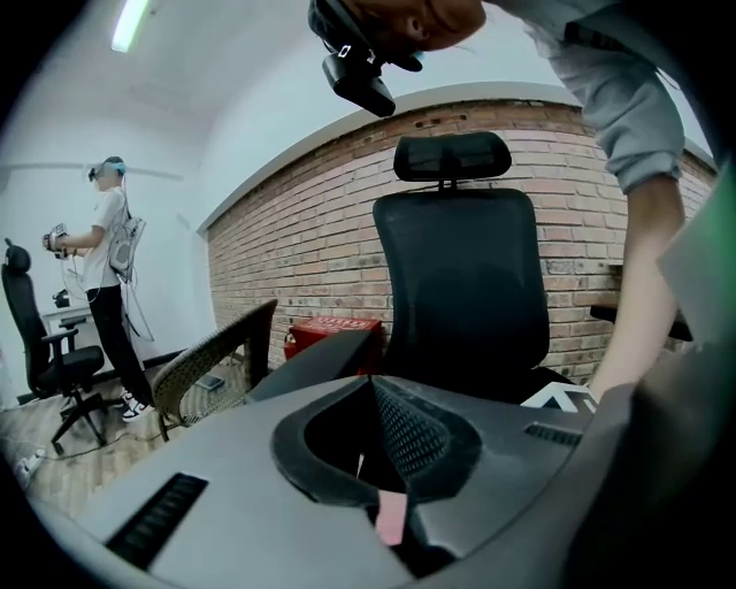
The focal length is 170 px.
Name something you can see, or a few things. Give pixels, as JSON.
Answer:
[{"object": "person", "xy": [108, 288]}]

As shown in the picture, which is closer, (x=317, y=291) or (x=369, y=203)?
(x=369, y=203)

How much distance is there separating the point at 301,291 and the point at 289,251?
0.266 m

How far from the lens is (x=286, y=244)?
100.7cm

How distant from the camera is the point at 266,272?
3.730ft

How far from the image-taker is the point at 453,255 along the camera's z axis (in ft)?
1.569

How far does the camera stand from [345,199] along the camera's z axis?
79.5 cm

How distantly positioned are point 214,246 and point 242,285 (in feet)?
2.821

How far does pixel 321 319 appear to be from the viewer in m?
0.863

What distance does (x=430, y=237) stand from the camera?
0.502m

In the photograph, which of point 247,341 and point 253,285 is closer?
point 247,341

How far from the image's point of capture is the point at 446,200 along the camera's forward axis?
0.515 meters

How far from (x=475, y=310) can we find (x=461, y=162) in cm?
45.8

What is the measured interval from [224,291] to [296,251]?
1259 millimetres

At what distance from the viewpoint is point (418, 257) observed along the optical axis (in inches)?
19.80

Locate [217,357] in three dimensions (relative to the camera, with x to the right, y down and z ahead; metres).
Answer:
(-0.362, 0.160, 0.327)

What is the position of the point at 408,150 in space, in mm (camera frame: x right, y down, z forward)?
(128, -442, 448)
